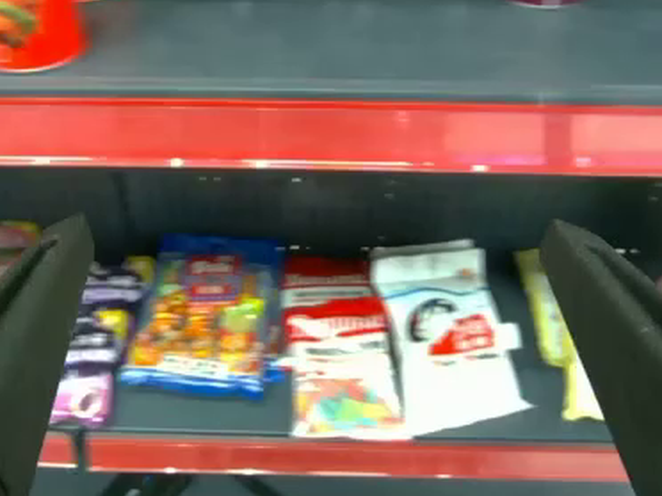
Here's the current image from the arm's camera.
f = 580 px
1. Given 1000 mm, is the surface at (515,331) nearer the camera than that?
Yep
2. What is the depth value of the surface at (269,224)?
Roughly 79.3 cm.
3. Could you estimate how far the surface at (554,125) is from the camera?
The camera is 35.3 cm from the surface at (554,125).
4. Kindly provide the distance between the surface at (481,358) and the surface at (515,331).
Looks like 6.6 cm.
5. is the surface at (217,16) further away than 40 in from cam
Nope
